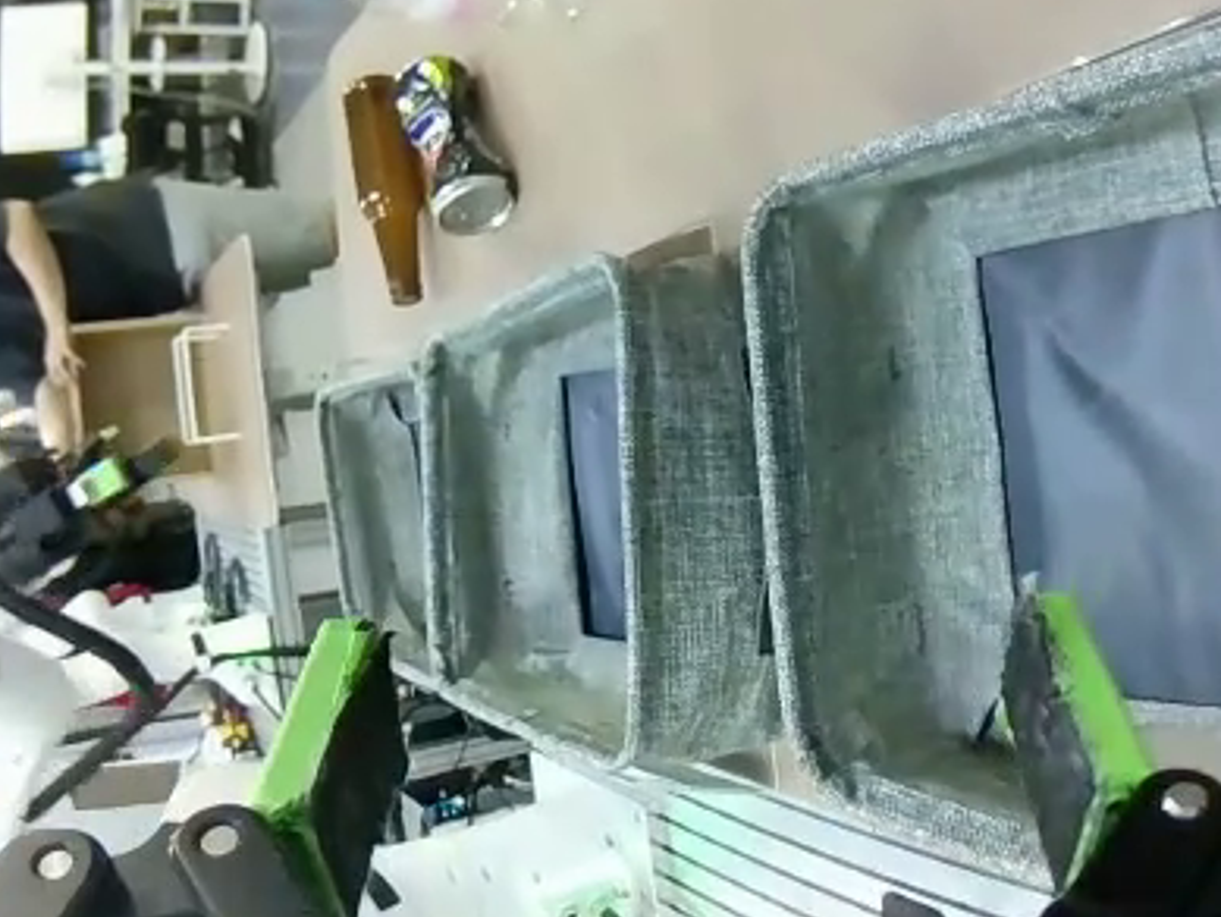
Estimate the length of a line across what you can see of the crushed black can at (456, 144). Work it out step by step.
True size ≈ 13.3 cm
Edges: (427, 57), (485, 230)
Size in pixels = √((485 − 427)² + (230 − 57)²) = 182 px
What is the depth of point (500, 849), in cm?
93.5
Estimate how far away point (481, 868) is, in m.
0.913
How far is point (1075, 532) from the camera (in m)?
0.377
